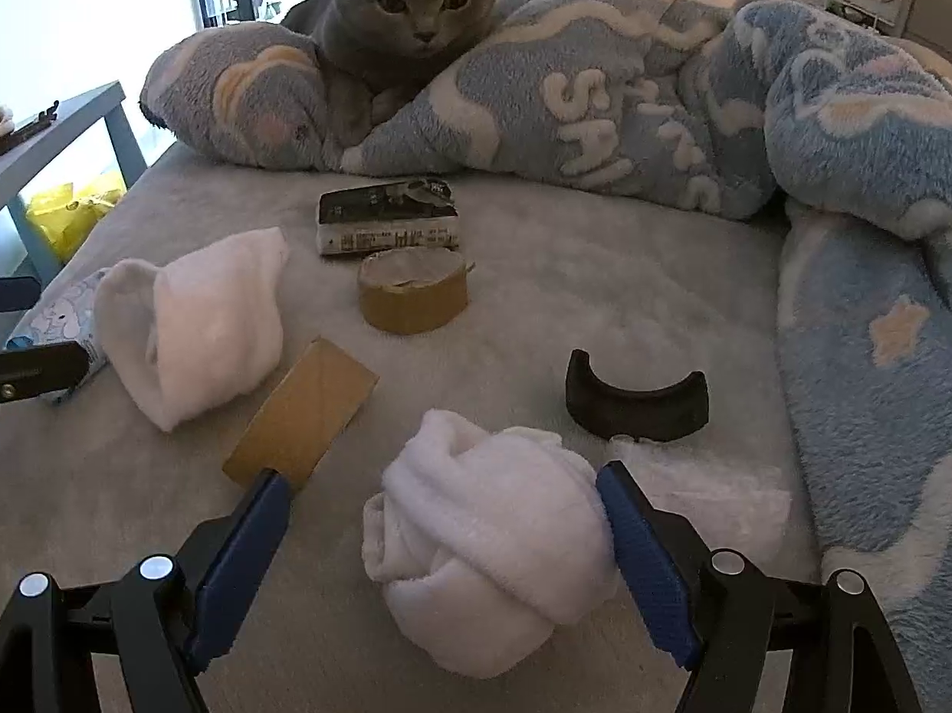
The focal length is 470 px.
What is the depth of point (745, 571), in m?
0.064
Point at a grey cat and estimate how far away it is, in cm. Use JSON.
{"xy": [412, 11], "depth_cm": 23.0}
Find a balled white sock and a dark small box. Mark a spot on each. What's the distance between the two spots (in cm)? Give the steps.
Balled white sock: at (489, 539), depth ≈ 9.0 cm
Dark small box: at (389, 217), depth ≈ 22.4 cm
Difference across the image ≈ 10.7 cm
Depth difference = 22.4 − 9.0 = 13.4 cm
Distance = √(difference across the image² + depth difference²) = √(10.7² + 13.4²) = 17.1 cm
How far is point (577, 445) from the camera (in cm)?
15.1
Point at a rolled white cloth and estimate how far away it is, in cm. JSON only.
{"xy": [205, 325], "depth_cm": 13.3}
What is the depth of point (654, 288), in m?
0.218
